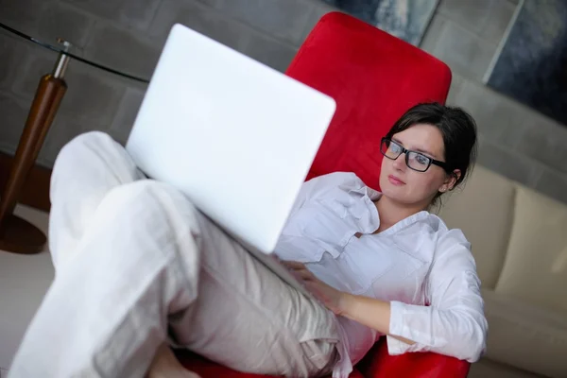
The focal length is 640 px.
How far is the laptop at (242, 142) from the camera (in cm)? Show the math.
Opposite edges: (176, 24), (304, 292)
True span: about 40.2 cm
Span in the image = sqrt((304 - 176)^2 + (292 - 24)^2) = 297 px
Distance from the camera = focal length * true span / span in the image = 640 * 40.2 / 297 = 86.6 cm
